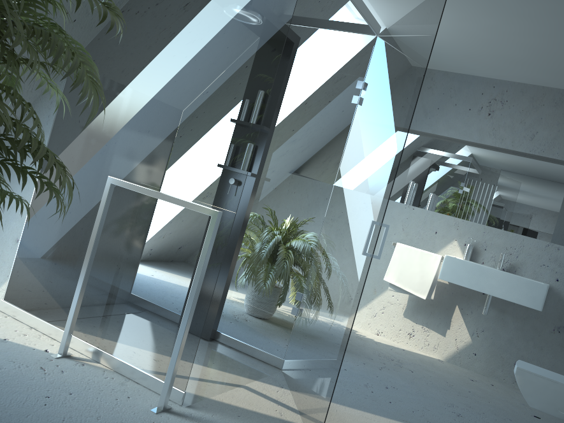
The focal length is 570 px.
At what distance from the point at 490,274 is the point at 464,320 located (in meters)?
0.62

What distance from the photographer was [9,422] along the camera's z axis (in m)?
1.95

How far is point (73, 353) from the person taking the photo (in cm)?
271

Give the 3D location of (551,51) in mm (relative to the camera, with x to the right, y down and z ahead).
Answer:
(1910, -1135, 3963)

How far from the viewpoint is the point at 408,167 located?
5.33m

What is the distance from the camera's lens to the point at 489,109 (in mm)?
4945

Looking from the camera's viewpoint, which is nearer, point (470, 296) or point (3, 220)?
point (3, 220)

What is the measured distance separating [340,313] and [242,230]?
1.15 m

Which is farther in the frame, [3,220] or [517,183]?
[517,183]

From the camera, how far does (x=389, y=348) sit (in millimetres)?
4765

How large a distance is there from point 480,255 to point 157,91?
10.8 feet

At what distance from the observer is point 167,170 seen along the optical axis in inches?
103

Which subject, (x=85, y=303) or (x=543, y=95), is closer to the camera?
(x=85, y=303)

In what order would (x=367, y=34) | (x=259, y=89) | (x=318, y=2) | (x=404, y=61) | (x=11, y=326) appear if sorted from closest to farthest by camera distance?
(x=259, y=89) < (x=404, y=61) < (x=11, y=326) < (x=367, y=34) < (x=318, y=2)

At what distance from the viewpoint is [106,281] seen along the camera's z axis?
272 centimetres

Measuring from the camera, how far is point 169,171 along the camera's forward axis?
2.62 meters

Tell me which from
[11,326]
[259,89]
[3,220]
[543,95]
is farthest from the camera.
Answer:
[543,95]

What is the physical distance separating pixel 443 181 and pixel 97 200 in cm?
339

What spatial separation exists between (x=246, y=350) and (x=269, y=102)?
154 centimetres

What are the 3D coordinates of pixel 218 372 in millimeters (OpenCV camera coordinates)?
(-335, 854, 3026)

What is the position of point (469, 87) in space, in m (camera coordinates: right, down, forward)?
(1.68, -1.11, 5.04)

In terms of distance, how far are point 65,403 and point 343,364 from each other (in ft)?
6.99

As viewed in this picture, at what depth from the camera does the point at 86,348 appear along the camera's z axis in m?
2.72
